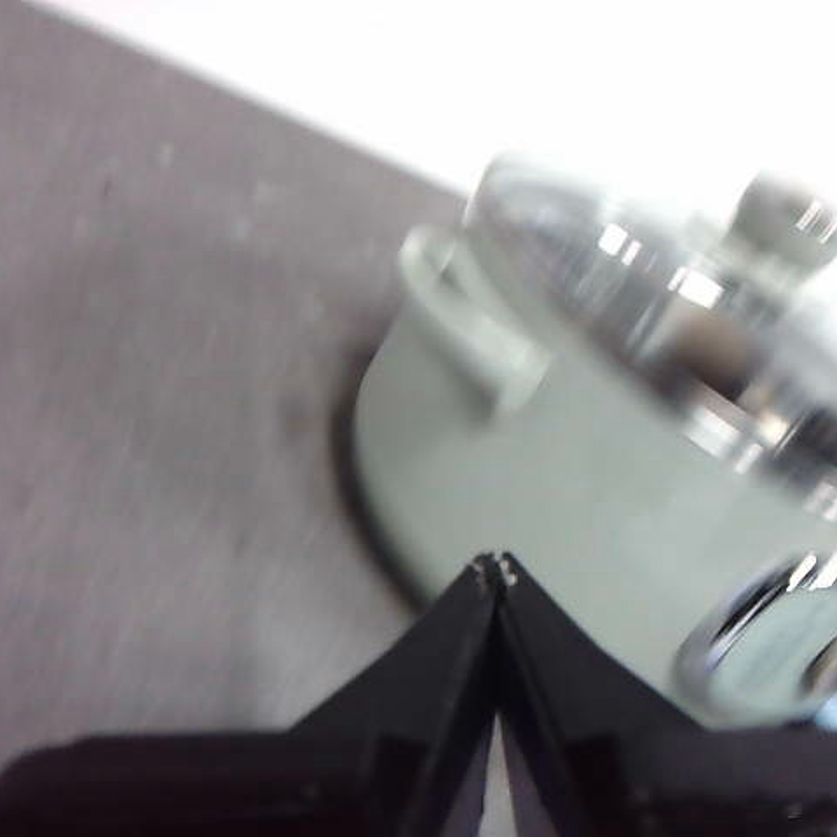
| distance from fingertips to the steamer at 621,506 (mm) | 128 |
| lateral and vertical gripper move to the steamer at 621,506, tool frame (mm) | right by 41 and down by 43 |
